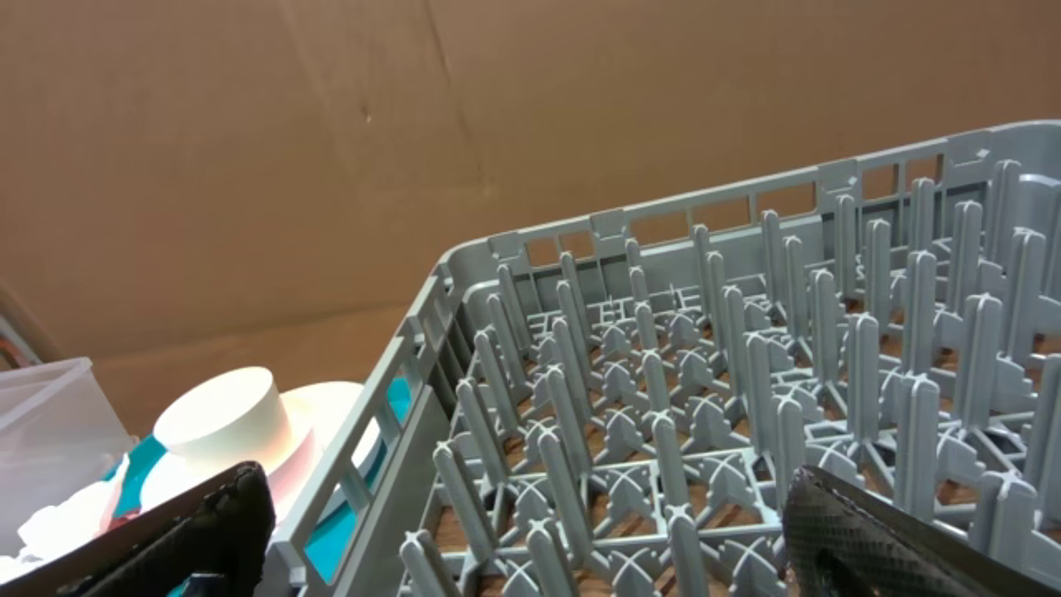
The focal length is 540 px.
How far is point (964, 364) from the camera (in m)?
0.276
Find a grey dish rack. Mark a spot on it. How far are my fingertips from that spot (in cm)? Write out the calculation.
Where the fingertips would meet: at (524, 493), depth: about 9.5 cm
Grey dish rack: at (605, 491), depth: about 31.1 cm
Ahead = object depth - fingertip depth = 31.1 - 9.5 = 21.6 cm
Right of the fingertips: about 4.7 cm
Down from the fingertips: about 7.9 cm
Distance = sqrt(ahead^2 + right^2 + down^2) = sqrt(21.6^2 + 4.7^2 + 7.9^2) = 23.5 cm
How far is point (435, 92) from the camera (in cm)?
55.9
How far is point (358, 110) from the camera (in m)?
0.581
